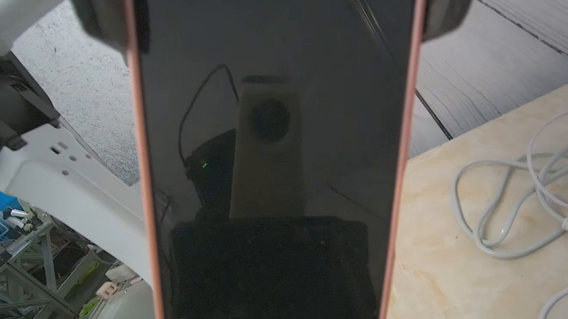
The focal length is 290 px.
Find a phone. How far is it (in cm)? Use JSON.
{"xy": [276, 17], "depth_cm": 7.3}
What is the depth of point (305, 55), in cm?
7.5
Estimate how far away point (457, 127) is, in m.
0.540
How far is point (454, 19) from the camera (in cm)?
7.3
